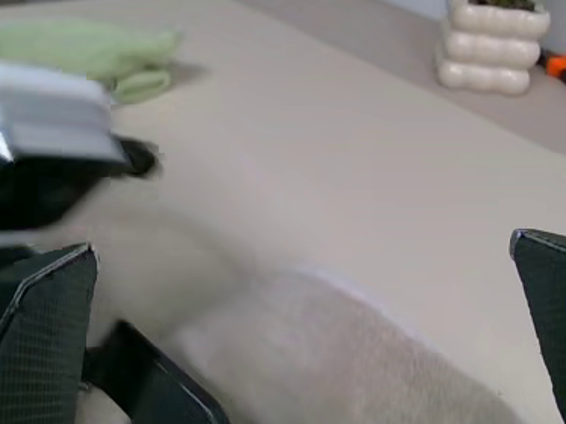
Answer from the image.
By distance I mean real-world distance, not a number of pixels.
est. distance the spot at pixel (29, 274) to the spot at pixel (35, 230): 92 mm
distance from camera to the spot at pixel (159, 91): 513 mm
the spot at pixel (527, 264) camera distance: 102 mm
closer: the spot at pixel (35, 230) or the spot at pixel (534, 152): the spot at pixel (35, 230)
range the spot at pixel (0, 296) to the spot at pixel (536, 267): 81 mm
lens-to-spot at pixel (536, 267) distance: 99 mm
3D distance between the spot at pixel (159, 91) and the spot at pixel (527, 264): 450 mm
